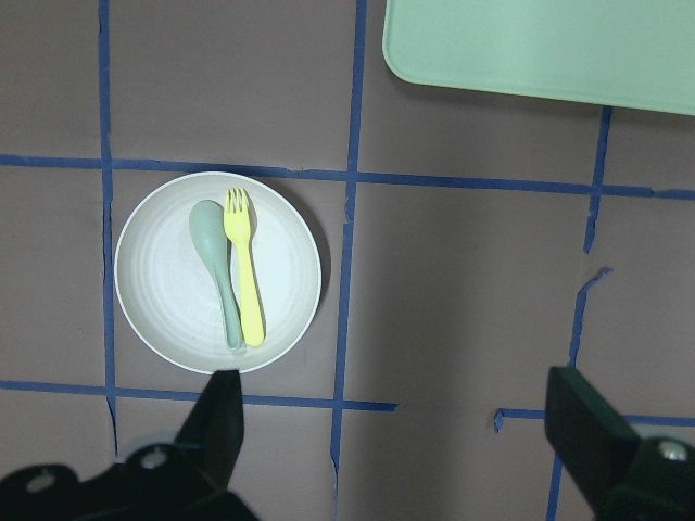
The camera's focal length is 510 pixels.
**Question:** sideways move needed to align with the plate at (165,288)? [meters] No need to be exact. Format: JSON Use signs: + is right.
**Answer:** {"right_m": -0.21}

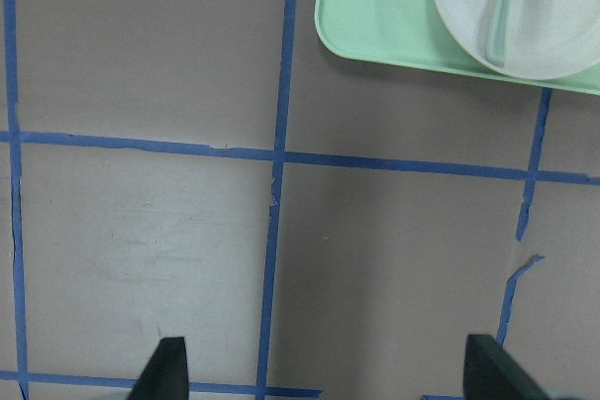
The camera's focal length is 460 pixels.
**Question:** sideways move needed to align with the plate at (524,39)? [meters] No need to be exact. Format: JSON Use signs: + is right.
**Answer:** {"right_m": 0.19}

